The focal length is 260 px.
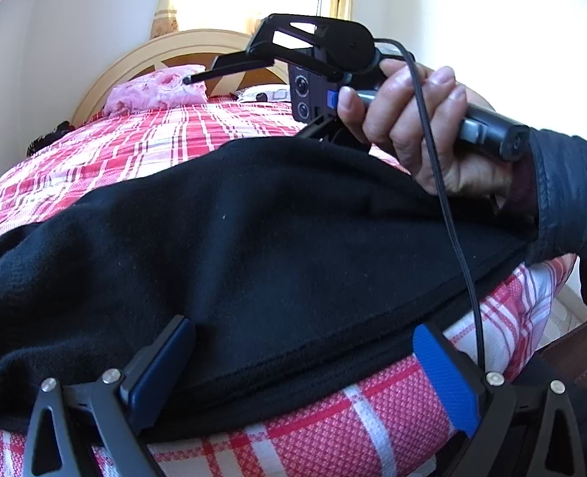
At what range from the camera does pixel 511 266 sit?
0.164m

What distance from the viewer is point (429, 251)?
0.520 feet

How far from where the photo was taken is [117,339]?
0.285ft

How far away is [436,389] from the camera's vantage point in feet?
0.250

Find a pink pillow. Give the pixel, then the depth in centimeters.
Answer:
[158, 88], 99.2 centimeters

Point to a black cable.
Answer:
(453, 234)

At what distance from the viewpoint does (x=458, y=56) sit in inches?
51.45

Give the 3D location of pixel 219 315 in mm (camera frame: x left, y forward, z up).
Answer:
(33, 109, -34)

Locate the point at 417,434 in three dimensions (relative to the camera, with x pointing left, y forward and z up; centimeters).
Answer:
(-4.9, 7.4, -7.9)

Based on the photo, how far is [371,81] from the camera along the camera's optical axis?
159mm

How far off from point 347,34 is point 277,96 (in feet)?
4.717

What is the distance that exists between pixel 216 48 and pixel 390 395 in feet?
6.297

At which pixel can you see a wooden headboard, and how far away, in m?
[175, 45], 1.224 m

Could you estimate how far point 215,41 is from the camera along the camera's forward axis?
132.0 cm

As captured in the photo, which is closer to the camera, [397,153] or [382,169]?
[397,153]

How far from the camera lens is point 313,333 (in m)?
0.102

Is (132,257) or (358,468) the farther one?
(132,257)

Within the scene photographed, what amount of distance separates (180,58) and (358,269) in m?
1.838

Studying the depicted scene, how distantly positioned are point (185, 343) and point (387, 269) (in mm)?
110
